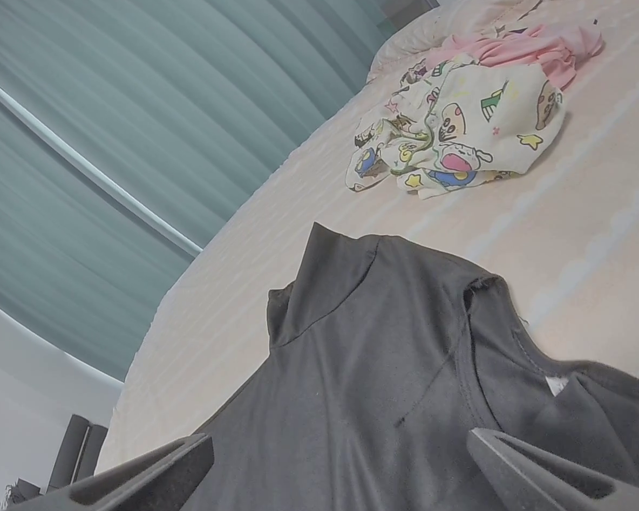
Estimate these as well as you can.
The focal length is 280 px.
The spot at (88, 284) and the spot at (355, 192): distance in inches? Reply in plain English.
The straight-line distance between the spot at (88, 284) and the spot at (355, 192) is 79.6 inches.
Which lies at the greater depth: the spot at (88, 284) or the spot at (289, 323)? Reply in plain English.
Seen from the camera, of the spot at (88, 284) and the spot at (289, 323) the further one is the spot at (88, 284).
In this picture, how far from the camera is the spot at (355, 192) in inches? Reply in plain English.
The spot at (355, 192) lies at roughly 17.9 inches from the camera.
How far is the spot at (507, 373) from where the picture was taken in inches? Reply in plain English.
Measured from the camera, the spot at (507, 373) is 5.3 inches away.
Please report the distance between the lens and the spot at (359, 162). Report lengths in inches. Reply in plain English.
The z-distance from the camera to the spot at (359, 162) is 16.2 inches.
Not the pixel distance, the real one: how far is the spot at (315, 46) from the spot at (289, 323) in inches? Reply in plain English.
Between the spot at (315, 46) and the spot at (289, 323), the distance is 60.0 inches.
